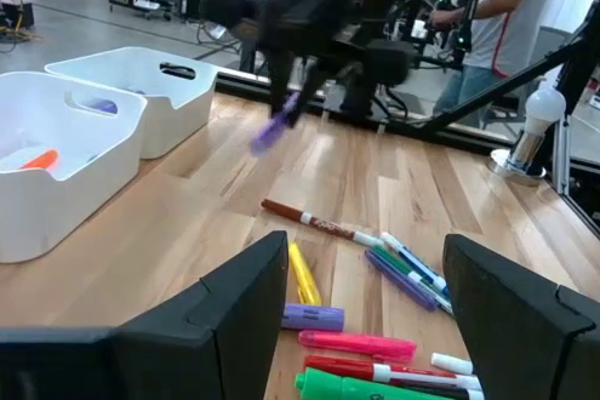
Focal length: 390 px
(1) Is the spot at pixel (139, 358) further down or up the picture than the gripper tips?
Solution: Down.
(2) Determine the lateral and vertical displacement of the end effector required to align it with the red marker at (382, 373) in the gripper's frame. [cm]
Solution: right 2, down 15
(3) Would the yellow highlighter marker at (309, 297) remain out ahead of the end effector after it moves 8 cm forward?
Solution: Yep.
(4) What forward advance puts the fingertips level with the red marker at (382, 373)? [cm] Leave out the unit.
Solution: 11
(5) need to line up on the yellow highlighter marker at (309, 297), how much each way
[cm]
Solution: left 3, down 14
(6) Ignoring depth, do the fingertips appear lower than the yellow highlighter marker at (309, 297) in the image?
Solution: Nope.
